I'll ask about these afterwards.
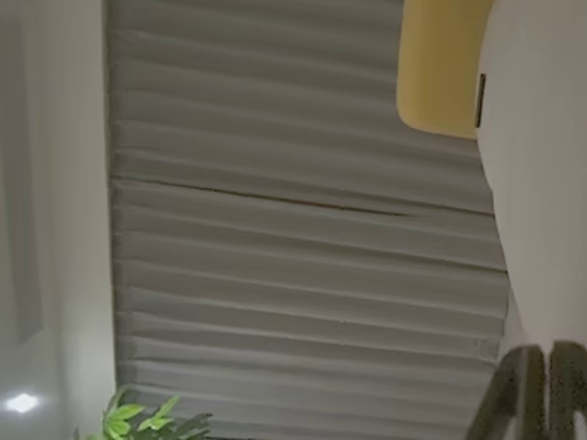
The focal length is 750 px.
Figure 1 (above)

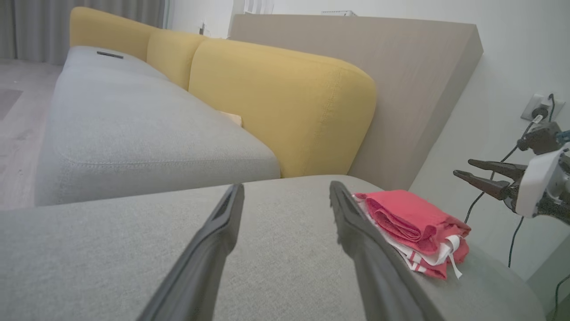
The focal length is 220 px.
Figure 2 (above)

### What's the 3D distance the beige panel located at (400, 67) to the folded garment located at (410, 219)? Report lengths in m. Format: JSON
{"result_m": 0.67}

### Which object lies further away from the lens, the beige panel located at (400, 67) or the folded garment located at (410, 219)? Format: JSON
{"result": "beige panel"}

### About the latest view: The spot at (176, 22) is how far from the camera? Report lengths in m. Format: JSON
{"result_m": 2.44}

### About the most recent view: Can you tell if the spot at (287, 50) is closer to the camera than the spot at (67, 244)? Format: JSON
{"result": false}

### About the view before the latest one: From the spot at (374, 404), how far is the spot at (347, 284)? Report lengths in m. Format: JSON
{"result_m": 0.74}

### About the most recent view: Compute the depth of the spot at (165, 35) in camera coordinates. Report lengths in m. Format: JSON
{"result_m": 1.74}

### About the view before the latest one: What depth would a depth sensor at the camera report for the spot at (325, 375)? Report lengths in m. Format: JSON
{"result_m": 4.29}

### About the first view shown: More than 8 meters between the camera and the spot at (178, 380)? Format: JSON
{"result": false}

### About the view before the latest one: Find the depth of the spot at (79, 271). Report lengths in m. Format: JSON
{"result_m": 4.36}

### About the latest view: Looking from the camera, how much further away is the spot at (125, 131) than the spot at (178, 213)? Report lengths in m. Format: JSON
{"result_m": 0.21}

